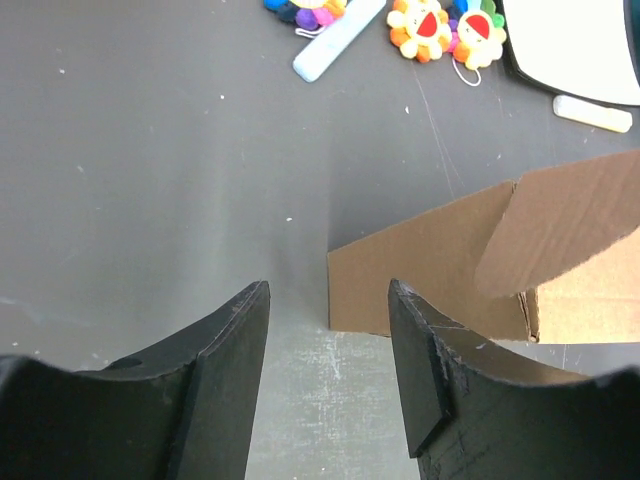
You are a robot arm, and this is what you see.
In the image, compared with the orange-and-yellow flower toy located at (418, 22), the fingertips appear lower.
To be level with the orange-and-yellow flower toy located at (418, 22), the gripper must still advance 30.4 cm.
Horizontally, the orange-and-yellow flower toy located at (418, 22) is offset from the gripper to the right.
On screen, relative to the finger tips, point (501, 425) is lower.
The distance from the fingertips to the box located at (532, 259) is 7.2 cm.
